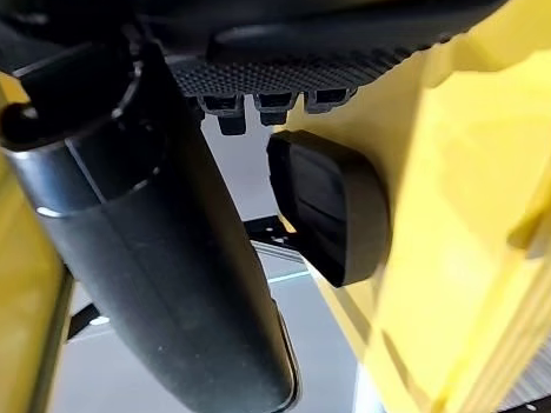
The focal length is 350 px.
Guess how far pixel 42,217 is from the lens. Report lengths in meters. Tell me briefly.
0.050 metres or so.
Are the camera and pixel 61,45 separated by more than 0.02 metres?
Yes.
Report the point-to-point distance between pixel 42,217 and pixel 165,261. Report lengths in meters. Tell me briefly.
Around 0.019 metres, point to point.
